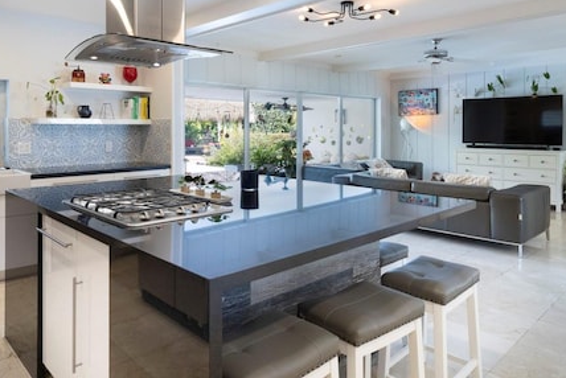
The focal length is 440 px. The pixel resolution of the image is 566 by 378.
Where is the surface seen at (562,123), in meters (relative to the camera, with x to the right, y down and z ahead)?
(4.64, -1.12, 7.79)

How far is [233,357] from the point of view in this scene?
4.49 ft

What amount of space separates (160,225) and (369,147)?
8376 millimetres

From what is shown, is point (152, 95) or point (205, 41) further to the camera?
point (205, 41)

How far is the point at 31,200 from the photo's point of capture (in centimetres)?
217

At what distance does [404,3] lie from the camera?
171 inches

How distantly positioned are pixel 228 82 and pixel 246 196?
426 centimetres

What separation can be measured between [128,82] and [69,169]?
1.36 meters

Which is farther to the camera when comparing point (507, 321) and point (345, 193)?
point (507, 321)

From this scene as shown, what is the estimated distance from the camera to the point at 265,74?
6925mm

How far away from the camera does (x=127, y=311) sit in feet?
4.93

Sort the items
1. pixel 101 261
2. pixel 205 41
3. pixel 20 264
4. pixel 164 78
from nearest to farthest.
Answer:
pixel 101 261 → pixel 20 264 → pixel 164 78 → pixel 205 41

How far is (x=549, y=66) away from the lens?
7.94m

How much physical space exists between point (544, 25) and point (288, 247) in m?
5.22

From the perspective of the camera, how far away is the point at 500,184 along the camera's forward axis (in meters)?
8.24

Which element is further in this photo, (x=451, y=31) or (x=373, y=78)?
(x=373, y=78)

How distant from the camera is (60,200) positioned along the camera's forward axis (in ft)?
7.19

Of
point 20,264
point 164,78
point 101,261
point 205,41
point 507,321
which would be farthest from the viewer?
point 205,41

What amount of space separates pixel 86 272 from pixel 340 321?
102 cm

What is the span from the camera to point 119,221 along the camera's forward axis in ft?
5.38

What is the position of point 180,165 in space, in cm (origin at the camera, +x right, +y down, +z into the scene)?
(-117, -27, 493)

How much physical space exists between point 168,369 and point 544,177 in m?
7.84

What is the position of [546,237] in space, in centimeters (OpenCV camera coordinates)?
(307, 54, 557)
